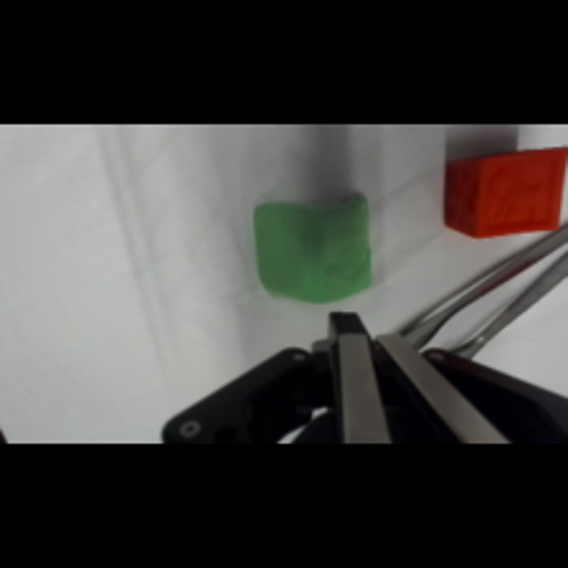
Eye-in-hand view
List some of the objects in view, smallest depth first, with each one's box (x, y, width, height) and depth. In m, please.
- red block: [446, 147, 122, 91]; 0.211 m
- green block: [254, 195, 119, 109]; 0.235 m
- metal utensil: [454, 254, 114, 106]; 0.272 m
- metal utensil: [403, 226, 165, 124]; 0.282 m

